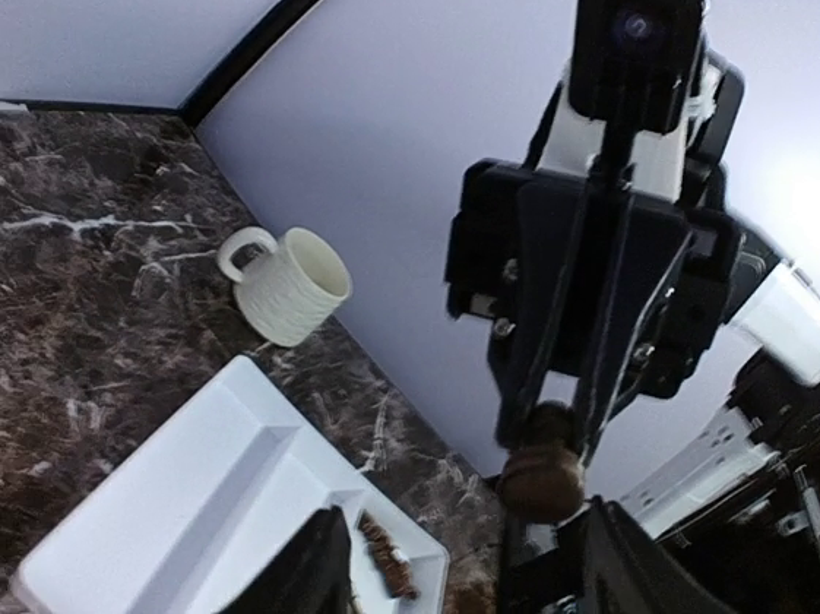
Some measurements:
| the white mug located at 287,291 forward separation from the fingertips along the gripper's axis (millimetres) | 347 |
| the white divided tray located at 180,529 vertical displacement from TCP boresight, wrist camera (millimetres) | 175 down |
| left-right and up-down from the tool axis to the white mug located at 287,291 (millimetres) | 165 left and 123 down |
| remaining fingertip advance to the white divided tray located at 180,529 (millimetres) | 105 |
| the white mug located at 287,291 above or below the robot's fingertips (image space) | above |
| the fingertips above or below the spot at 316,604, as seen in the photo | above |
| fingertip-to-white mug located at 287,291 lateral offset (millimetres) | 165 left |
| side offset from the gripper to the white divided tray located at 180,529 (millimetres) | 181 left |
